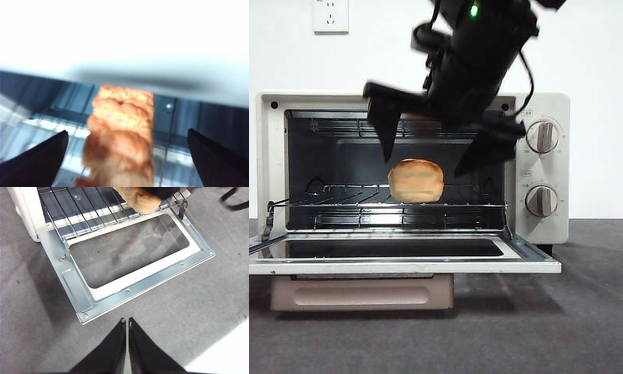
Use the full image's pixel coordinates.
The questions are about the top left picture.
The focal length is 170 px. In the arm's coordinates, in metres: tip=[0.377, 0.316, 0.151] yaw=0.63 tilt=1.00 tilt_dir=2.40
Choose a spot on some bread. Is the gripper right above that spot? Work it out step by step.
Bread: pixel (118, 117)
Going straight down, the gripper lands at: (128, 134)
Gap right in the picture ≈ -0.005 m
Gap up in the picture ≈ 0.010 m
Picture right, in the arm's axes = (cos(yaw), sin(yaw)) = (cos(0.63), sin(0.63)) = (0.808, 0.589)
Picture up, in the arm's axes = (-sin(yaw), cos(yaw)) = (-0.589, 0.808)
Move = gap right * picture right + gap up * picture up = -0.005 * (0.808, 0.589) + 0.010 * (-0.589, 0.808) = (-0.010, 0.005) m
Target = tip + move = (0.377, 0.316) + (-0.010, 0.005) = (0.367, 0.321) m
Distance to move = sqrt((-0.010)^2 + 0.005^2) = 0.011 m
Lined up (within 0.02 m)? 0.011 < 0.02, so yes
